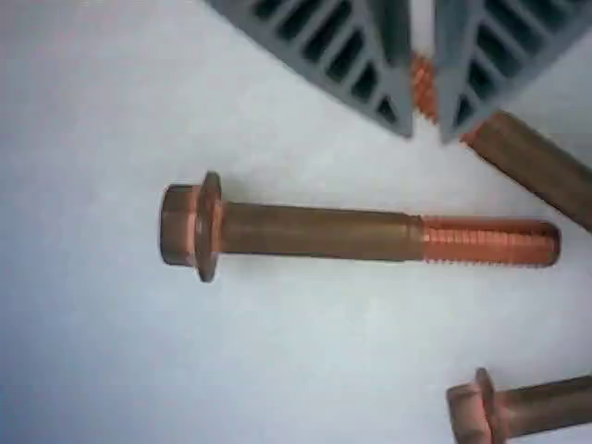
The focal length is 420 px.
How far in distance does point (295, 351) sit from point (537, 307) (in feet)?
0.358

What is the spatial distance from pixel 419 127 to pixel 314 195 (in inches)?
2.65

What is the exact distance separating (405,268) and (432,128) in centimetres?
7.6

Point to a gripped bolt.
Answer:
(532, 162)

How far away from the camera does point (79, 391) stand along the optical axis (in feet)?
0.560

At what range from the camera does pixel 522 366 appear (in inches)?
7.06

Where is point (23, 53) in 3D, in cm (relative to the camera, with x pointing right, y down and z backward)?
(-13.6, -8.5, -21.9)

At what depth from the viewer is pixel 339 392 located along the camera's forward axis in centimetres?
17.6

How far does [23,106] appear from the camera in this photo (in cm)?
21.0

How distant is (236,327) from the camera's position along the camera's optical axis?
0.183 m

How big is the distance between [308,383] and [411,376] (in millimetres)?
44

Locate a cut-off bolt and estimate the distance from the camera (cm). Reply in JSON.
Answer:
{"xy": [518, 411], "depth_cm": 16.0}

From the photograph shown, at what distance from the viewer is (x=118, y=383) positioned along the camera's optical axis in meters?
0.173

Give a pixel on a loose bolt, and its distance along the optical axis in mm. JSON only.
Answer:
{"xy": [351, 232], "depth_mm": 171}

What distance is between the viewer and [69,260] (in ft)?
0.616

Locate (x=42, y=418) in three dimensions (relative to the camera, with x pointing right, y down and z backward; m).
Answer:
(-0.097, 0.080, -0.167)

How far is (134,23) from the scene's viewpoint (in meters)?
0.230
